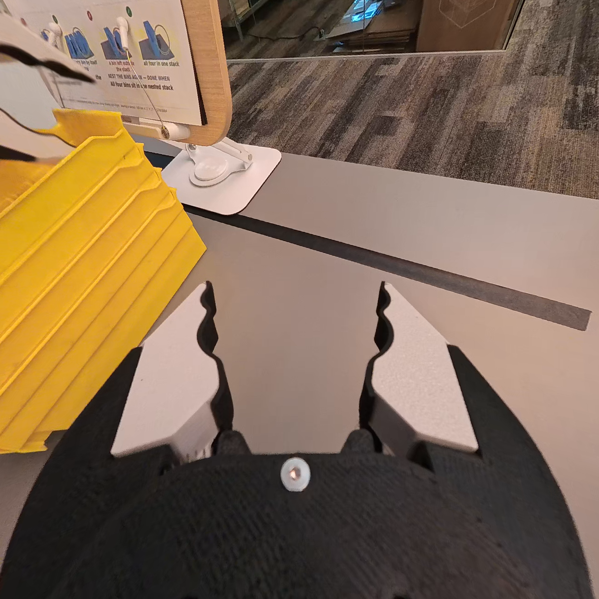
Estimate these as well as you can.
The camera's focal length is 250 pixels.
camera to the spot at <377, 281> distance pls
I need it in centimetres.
30 cm
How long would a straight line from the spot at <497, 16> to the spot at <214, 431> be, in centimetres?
270 cm
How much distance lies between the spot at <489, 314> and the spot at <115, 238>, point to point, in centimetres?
39 cm
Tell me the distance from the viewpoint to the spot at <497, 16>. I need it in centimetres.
159 cm
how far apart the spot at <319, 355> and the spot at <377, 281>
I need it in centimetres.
11 cm
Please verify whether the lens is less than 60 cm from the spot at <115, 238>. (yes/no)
yes
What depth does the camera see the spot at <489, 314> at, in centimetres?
26 cm
